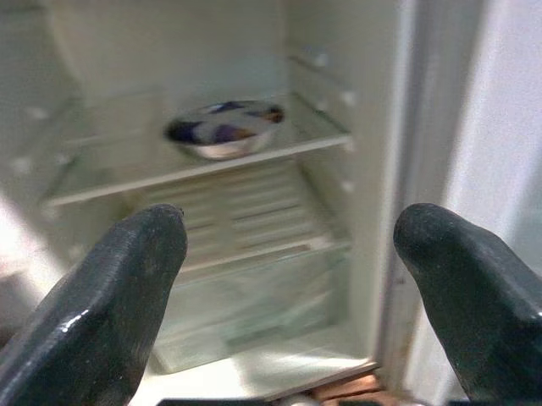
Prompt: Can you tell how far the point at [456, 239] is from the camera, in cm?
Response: About 7.5cm

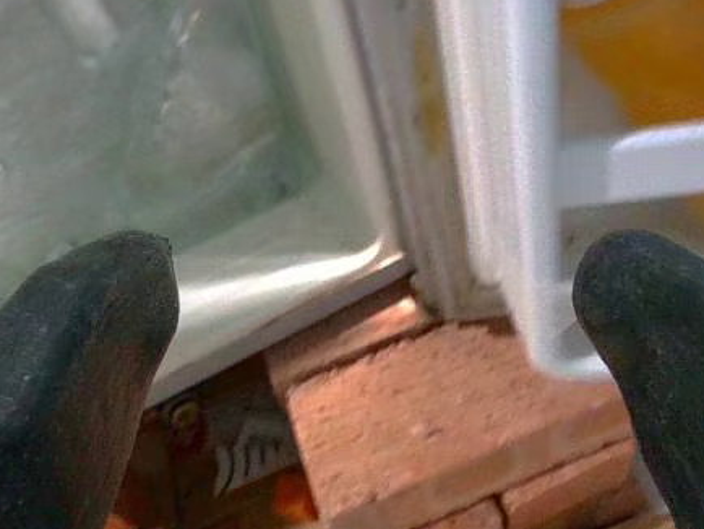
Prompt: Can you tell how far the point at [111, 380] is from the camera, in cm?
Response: About 7.6cm

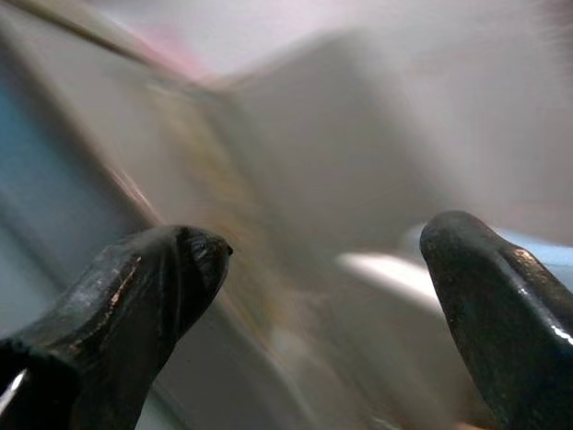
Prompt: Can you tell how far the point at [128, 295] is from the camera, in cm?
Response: About 6.6cm

